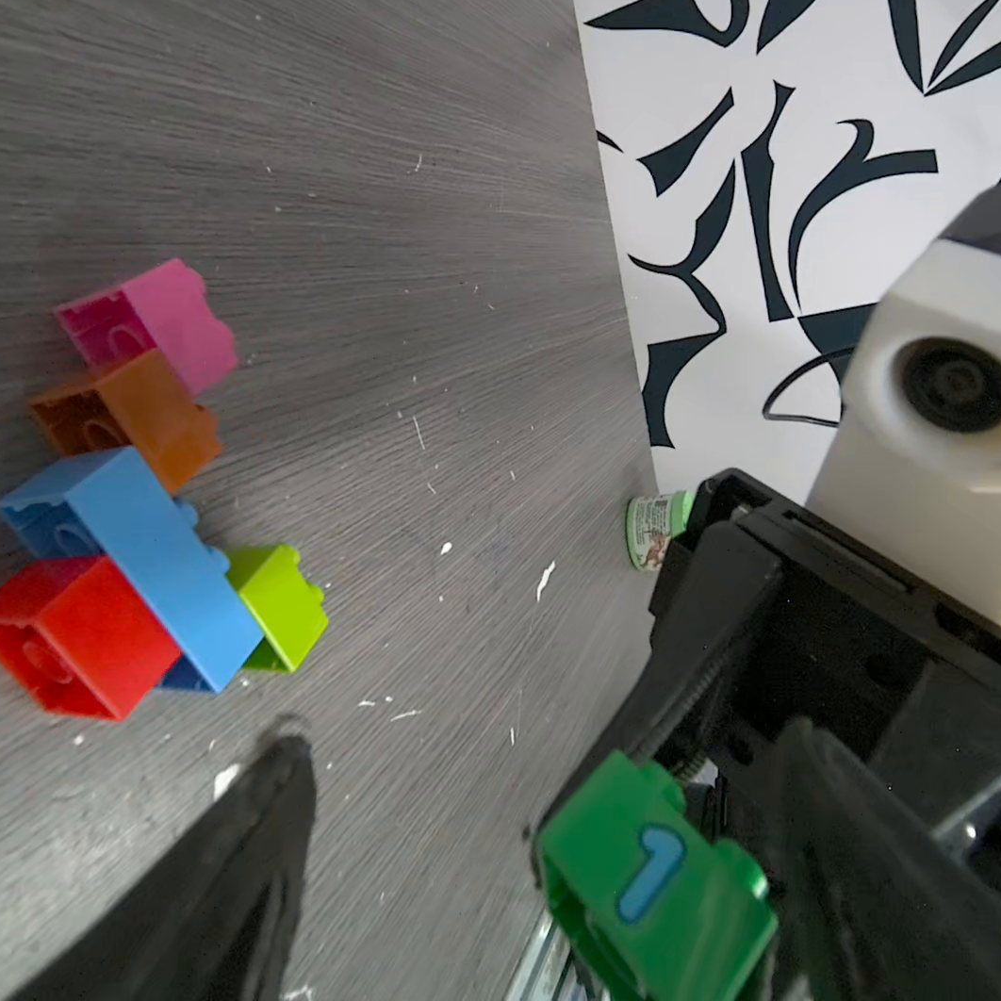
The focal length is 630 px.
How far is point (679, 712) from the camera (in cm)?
12.4
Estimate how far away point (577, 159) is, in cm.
57.8
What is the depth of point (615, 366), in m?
0.614
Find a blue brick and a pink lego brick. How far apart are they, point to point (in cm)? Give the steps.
Blue brick: pixel (92, 503), depth ≈ 14.5 cm
Pink lego brick: pixel (142, 315), depth ≈ 16.2 cm
Difference in the image plane ≈ 4.3 cm
Depth difference = 16.2 - 14.5 = 1.7 cm
Straight-line distance = √(difference in the image plane² + depth difference²) = √(4.3² + 1.7²) = 4.6 cm
